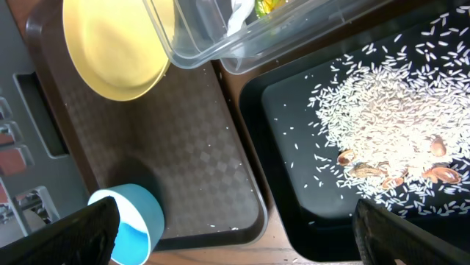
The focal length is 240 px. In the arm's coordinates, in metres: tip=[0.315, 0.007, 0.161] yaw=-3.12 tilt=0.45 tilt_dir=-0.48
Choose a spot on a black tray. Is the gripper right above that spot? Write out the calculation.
Black tray: pixel (316, 212)
Where the gripper would land: (296, 134)
Error right in the image ≈ 0.025 m
Error up in the image ≈ -0.085 m
Image right, in the arm's axes = (cos(yaw), sin(yaw)) = (cos(-3.12), sin(-3.12)) = (-1.000, -0.022)
Image up, in the arm's axes = (-sin(yaw), cos(yaw)) = (0.022, -1.000)
Move = error right · image right + error up · image up = 0.025 · (-1.000, -0.022) + (-0.085) · (0.022, -1.000) = (-0.027, 0.084) m
Target = tip + move = (0.315, 0.007) + (-0.027, 0.084) = (0.288, 0.091) m
Distance to move = √((-0.027)² + 0.084²) = 0.088 m
Lined up (within 0.02 m)? 0.088 ≥ 0.02, so no
